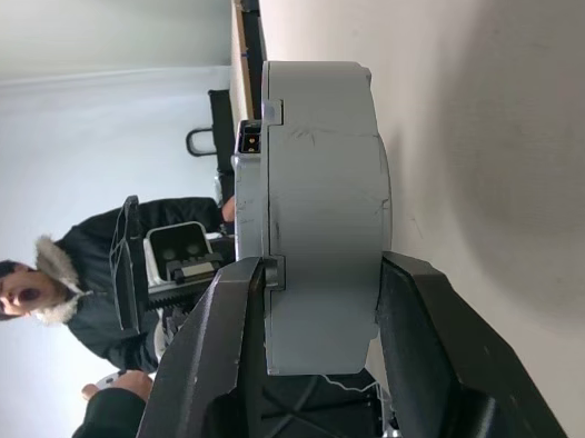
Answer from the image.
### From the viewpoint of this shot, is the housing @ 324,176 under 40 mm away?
no

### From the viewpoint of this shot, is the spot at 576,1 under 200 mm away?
yes

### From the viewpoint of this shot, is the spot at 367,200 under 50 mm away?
no

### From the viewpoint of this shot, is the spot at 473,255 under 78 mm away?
no

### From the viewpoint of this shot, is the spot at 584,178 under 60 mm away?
no

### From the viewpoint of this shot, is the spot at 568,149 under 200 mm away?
yes

